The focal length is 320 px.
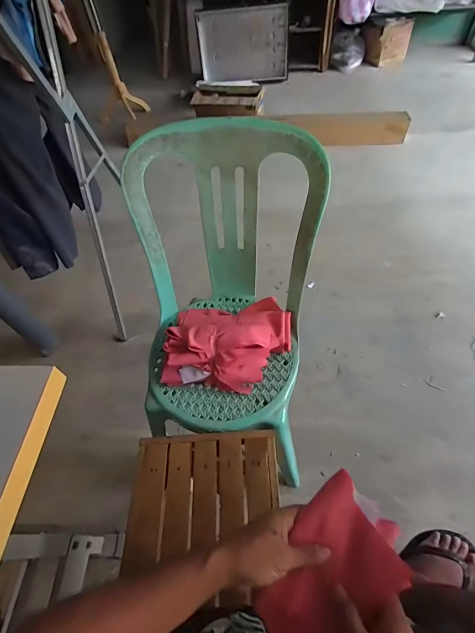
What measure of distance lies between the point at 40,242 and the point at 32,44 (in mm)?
602

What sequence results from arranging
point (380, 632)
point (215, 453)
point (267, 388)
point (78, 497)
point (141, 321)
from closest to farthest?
1. point (380, 632)
2. point (215, 453)
3. point (267, 388)
4. point (78, 497)
5. point (141, 321)

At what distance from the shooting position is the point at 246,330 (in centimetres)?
70.4

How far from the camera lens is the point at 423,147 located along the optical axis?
6.396 ft

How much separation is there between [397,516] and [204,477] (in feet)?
1.913

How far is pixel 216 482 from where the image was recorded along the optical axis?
24.64 inches

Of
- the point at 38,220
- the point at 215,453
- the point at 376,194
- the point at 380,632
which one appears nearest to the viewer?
the point at 380,632

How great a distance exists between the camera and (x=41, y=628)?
0.292m

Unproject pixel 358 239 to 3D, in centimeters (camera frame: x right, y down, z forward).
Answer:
(61.0, -39.0, 162.6)

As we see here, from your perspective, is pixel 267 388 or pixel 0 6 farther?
pixel 0 6

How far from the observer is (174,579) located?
0.344 metres

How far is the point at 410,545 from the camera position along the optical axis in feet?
2.401

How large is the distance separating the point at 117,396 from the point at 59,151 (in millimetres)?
981

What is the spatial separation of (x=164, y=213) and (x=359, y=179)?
106.0cm

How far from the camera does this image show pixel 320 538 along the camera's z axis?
1.274 ft

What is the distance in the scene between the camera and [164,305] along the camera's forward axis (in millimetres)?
828

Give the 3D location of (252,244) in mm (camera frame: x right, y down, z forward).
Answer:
(36, -176, 787)

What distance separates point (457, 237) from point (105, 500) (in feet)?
6.040

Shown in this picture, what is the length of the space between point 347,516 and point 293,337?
0.434m

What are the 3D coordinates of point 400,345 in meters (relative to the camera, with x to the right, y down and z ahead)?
(0.603, 0.107, 1.188)

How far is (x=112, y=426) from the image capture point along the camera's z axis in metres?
1.137

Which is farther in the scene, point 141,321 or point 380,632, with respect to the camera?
point 141,321

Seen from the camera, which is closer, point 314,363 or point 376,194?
point 314,363
